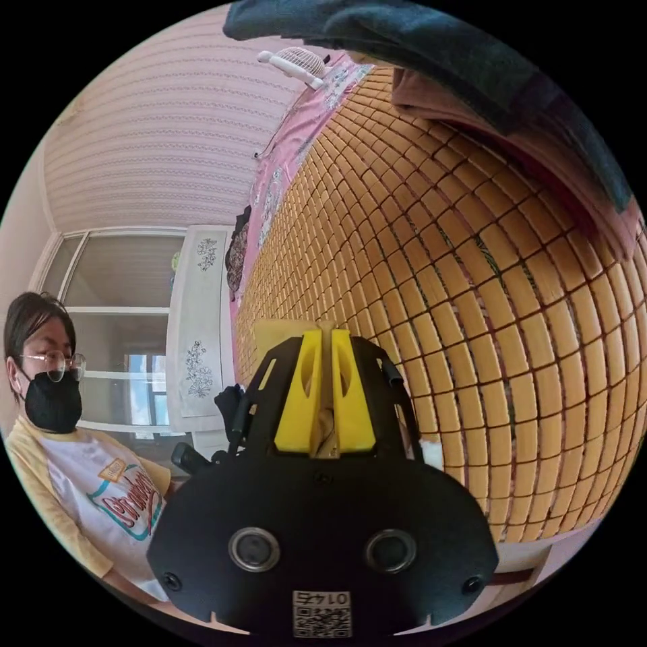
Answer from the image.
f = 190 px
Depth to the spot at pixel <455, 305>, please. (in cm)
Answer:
Approx. 15.5 cm
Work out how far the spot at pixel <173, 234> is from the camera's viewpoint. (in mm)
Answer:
Approx. 1552 mm
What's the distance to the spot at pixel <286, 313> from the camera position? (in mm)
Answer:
Approx. 496 mm
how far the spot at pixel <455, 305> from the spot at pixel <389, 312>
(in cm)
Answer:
Approx. 8.2 cm
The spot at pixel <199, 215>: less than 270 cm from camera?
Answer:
Yep
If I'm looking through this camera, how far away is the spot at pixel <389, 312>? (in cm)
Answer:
Approx. 22.4 cm
